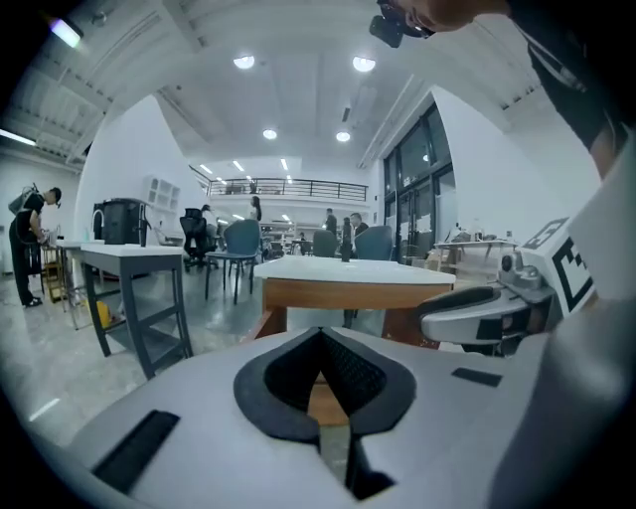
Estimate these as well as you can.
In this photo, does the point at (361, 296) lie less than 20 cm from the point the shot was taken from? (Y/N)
N
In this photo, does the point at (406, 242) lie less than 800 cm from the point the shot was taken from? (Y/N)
Y
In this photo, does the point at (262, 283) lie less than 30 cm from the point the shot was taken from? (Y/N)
N
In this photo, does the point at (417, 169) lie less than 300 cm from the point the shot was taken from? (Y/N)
N
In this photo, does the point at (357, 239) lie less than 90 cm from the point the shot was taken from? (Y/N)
N
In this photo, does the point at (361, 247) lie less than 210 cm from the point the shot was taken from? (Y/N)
Y
